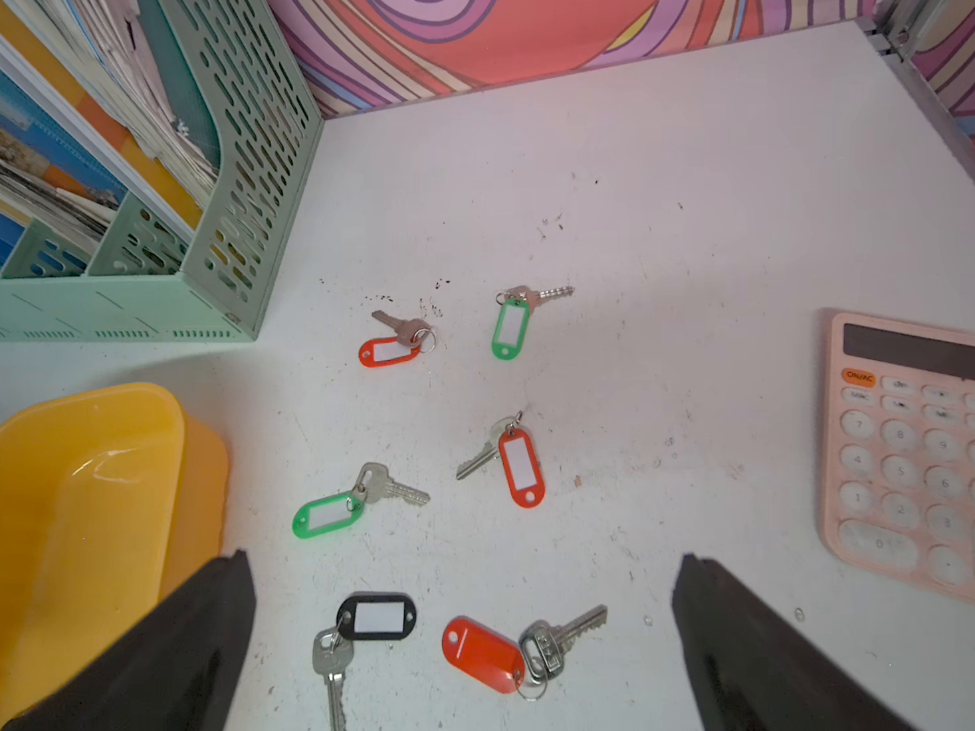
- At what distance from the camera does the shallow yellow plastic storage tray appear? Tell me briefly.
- Looks like 33.6cm.
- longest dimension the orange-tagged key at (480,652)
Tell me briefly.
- It measures roughly 5.0cm.
